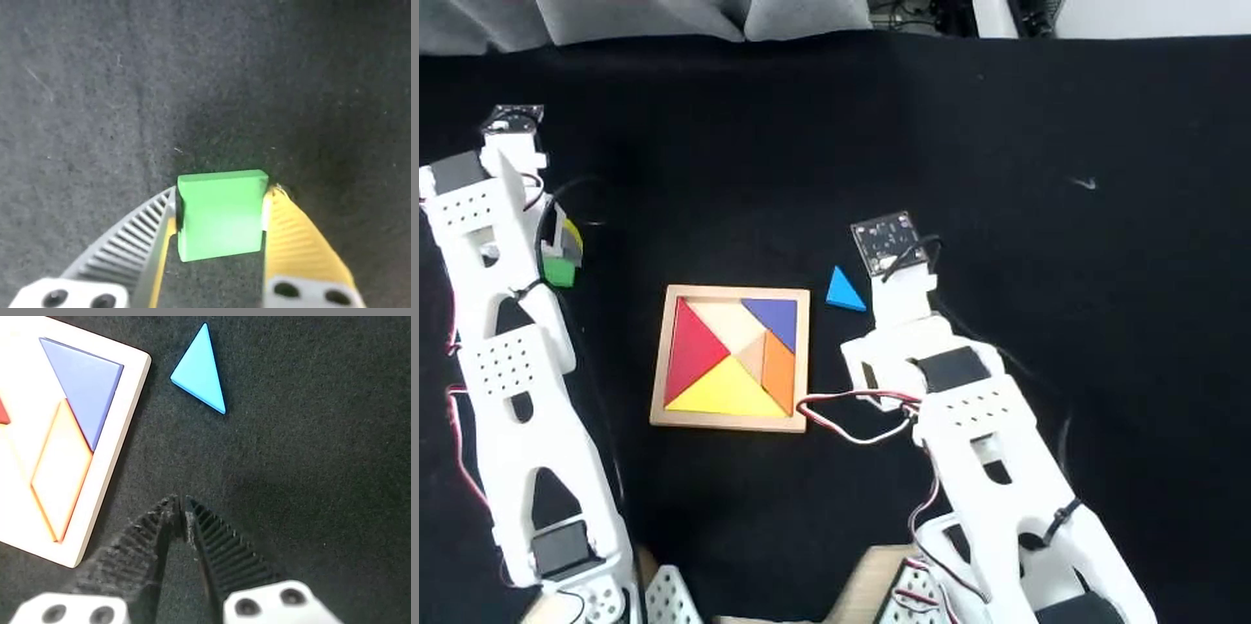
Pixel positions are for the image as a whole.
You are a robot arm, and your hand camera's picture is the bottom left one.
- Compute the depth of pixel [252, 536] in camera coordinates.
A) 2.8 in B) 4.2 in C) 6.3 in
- C)
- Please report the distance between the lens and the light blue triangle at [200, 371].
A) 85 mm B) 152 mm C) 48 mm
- B)
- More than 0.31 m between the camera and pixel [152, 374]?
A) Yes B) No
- B)
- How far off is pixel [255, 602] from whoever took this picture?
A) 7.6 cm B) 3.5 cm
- A)
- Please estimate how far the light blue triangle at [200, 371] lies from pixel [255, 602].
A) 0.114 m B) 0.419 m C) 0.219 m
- A)
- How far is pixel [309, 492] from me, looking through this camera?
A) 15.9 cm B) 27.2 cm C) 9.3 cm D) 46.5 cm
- A)
